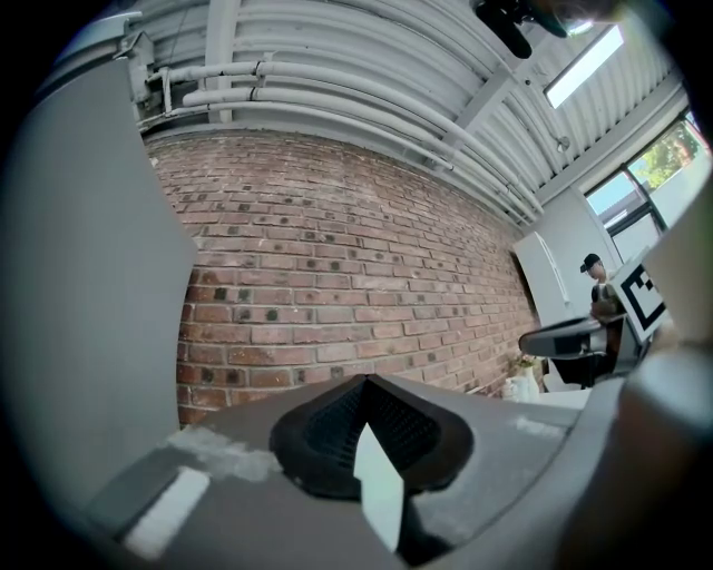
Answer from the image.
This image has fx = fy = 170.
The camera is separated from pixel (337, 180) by 30 inches.
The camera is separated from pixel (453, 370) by 23 inches.
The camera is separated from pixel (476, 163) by 42 inches.
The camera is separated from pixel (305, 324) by 19 inches.
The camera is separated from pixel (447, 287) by 29 inches.
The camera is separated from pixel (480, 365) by 26 inches.
